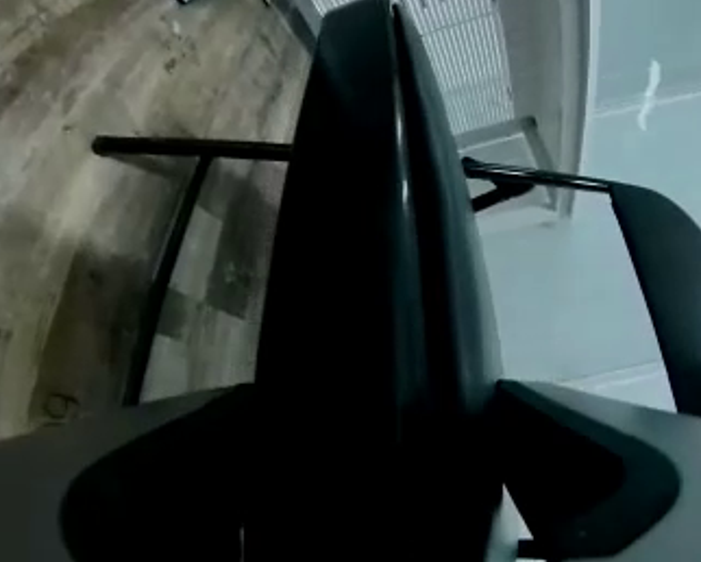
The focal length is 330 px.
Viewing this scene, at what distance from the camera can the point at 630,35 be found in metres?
0.828

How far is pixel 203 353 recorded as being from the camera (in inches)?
18.95

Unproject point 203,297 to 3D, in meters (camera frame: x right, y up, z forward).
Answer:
(-0.229, -0.029, 0.498)

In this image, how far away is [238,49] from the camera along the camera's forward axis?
0.625 metres

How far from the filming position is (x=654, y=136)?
103.3 cm

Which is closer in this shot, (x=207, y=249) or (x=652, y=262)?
(x=652, y=262)

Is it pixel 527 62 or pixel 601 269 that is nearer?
pixel 527 62

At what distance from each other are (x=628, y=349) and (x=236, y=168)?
1267mm

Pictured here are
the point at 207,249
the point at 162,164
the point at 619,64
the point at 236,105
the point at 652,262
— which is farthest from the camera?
the point at 619,64

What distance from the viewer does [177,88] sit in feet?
1.549

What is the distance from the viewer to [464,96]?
124.5 cm

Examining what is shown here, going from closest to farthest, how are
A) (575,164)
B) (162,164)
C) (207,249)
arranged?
1. (162,164)
2. (207,249)
3. (575,164)

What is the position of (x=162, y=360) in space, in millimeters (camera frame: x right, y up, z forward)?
(-253, -112, 417)

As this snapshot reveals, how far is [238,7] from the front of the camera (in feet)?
2.059

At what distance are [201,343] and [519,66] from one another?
46.89 inches

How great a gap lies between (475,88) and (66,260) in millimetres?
1467

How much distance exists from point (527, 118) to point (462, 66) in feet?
1.130

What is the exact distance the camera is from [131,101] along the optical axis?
0.397 metres

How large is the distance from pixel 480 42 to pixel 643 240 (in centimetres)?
107.6

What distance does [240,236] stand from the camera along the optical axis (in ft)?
1.936

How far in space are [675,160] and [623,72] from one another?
455 mm

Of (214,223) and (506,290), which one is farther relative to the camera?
(506,290)

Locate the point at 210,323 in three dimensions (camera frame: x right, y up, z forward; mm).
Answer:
(-219, -70, 502)
